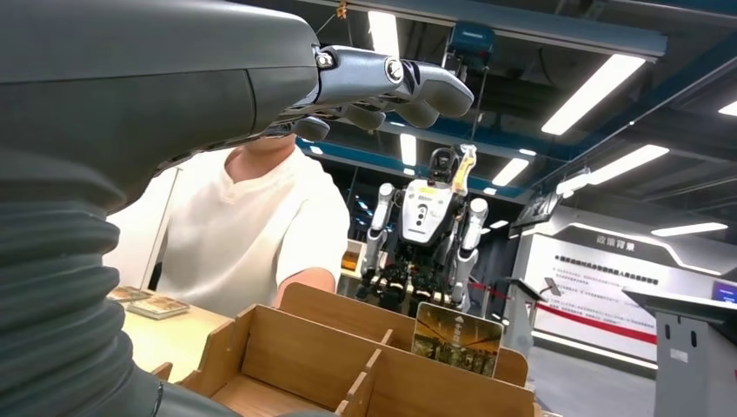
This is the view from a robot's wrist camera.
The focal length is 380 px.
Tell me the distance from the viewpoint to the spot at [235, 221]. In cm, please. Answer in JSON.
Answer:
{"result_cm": 80}
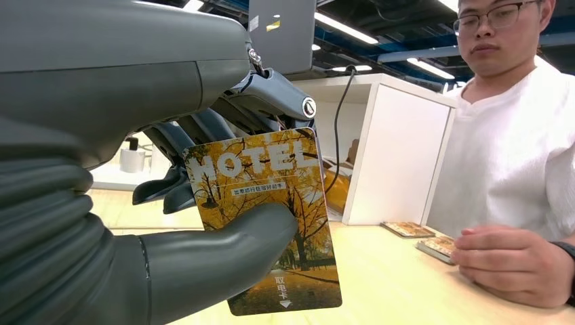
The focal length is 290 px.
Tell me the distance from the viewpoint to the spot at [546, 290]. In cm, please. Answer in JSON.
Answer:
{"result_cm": 31}
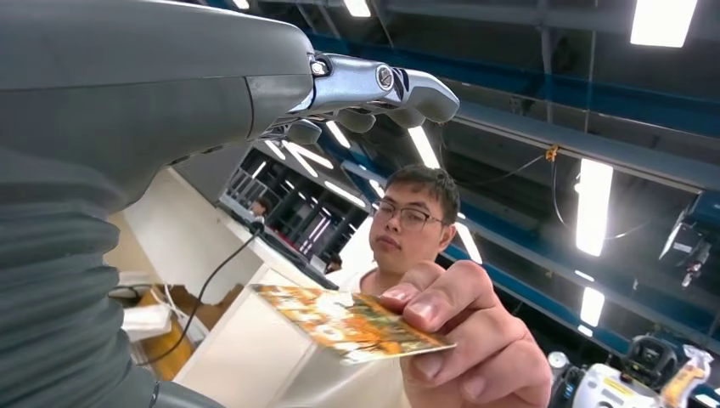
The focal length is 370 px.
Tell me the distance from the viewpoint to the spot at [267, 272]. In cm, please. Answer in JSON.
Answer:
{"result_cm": 48}
